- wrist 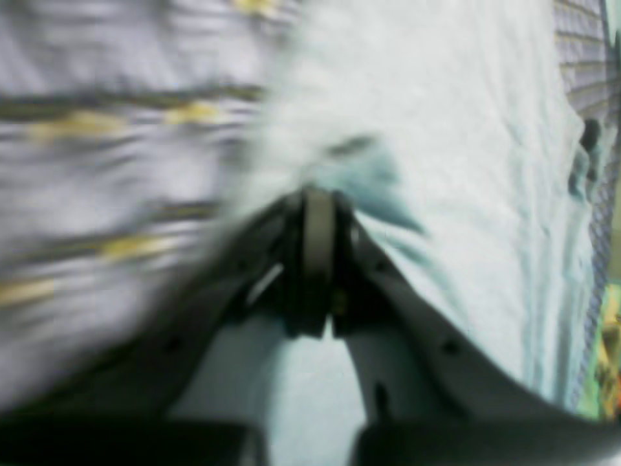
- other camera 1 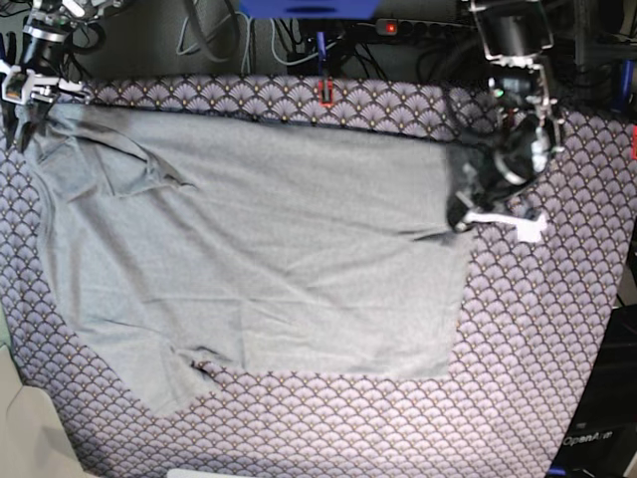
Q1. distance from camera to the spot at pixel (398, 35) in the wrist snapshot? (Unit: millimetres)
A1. Relative to the camera, the spot at pixel (398, 35) in the wrist snapshot sits at a depth of 135 mm.

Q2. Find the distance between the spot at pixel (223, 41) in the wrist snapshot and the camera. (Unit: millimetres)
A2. The photo places the spot at pixel (223, 41) in the wrist snapshot at a depth of 85 mm.

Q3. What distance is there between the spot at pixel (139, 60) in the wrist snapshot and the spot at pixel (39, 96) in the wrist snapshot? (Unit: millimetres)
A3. From the spot at pixel (139, 60) in the wrist snapshot to the spot at pixel (39, 96) in the wrist snapshot it is 20 mm.

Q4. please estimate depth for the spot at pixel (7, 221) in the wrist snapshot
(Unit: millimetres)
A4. The spot at pixel (7, 221) in the wrist snapshot sits 62 mm from the camera.

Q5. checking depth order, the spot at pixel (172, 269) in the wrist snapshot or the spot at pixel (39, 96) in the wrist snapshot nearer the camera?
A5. Of the spot at pixel (172, 269) in the wrist snapshot and the spot at pixel (39, 96) in the wrist snapshot, the lower depth value goes to the spot at pixel (39, 96) in the wrist snapshot.

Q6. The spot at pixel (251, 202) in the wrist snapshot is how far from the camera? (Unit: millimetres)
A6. The depth of the spot at pixel (251, 202) in the wrist snapshot is 97 mm.

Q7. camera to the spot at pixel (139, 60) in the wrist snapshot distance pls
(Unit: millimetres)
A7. From the lens, the spot at pixel (139, 60) in the wrist snapshot is about 73 mm away.

